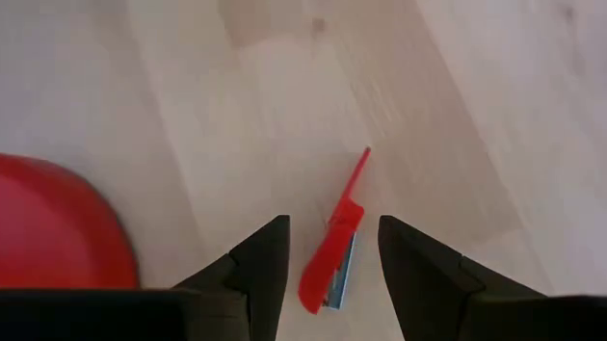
Give the 3D distance separating the red stapler at (335, 243) and pixel (306, 114).
Answer: Roughly 66 mm
Pixel (192, 26) farther than pixel (474, 228) by?
Answer: Roughly 26 mm
How far into the scene is the red stapler at (335, 243), counting from the camera?
Answer: Roughly 143 mm
Pixel (532, 171): less than 70 mm from camera? Write 1 for yes and 0 for no.
Answer: 0
How much is the distance from pixel (192, 26) to pixel (548, 38)?
Answer: Roughly 188 mm
What distance separates pixel (422, 31) from pixel (474, 228)?
Answer: Roughly 104 mm
What is the true 3D distance from pixel (532, 171) to pixel (197, 169)?
Answer: Roughly 165 mm
